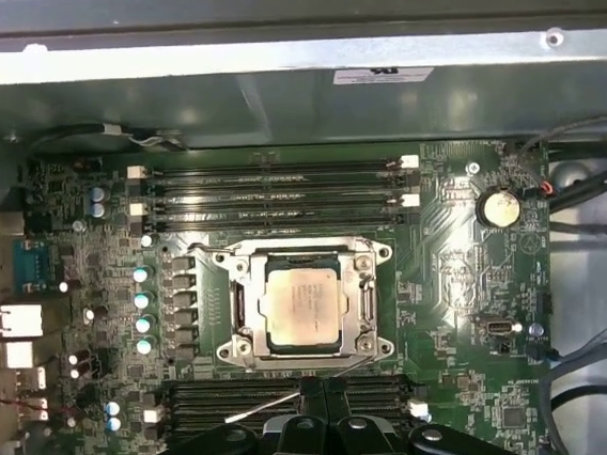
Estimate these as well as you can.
- Find out if the spot at (16,40) is farther than 5.4 inches from the camera
Answer yes or no.
- No.
- Find out if the spot at (285,107) is farther than 16 inches from the camera
Answer yes or no.
- No.
- Find out if the spot at (529,338) is farther than 24 inches from the camera
Answer yes or no.
- No.
- Find out if the spot at (195,277) is farther than 20 inches from the camera
Answer yes or no.
- No.
- Find out if the spot at (79,29) is farther than 2 inches from the camera
Answer yes or no.
- Yes.
- Find out if the spot at (546,201) is farther than 4 inches from the camera
Answer yes or no.
- Yes.
